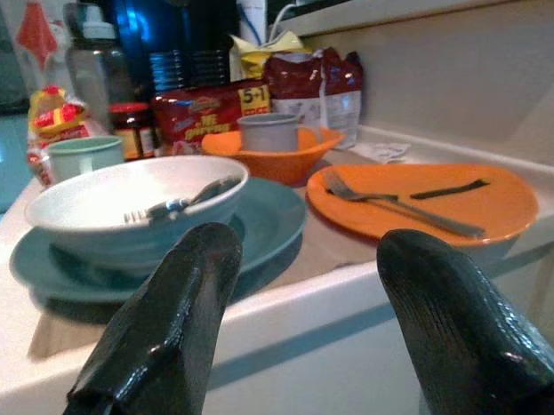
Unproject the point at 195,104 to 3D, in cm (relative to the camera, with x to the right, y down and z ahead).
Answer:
(-12.1, -15.3, 53.6)

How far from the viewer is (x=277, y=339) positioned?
25.0 cm

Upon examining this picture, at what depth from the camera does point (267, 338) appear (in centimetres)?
24.5

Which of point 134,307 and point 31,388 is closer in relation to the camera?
point 134,307

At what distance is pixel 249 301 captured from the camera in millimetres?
237

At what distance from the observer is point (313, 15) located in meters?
0.67

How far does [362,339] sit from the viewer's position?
0.30m

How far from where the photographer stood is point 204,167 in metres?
0.33

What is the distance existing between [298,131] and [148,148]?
25.2cm

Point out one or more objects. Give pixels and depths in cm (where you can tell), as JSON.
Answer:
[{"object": "fork", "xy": [174, 203]}, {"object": "dark flat strip", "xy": [451, 190], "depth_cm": 38.5}]

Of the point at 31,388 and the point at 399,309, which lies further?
the point at 31,388

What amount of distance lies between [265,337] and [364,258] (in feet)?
0.33

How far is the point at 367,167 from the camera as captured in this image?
0.46 meters

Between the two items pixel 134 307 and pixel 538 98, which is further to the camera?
pixel 538 98

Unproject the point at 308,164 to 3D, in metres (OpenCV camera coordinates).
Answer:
(0.038, -0.051, 0.435)

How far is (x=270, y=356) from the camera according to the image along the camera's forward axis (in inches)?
10.50

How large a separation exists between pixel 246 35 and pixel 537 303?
2.172 feet

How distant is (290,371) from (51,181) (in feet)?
1.26
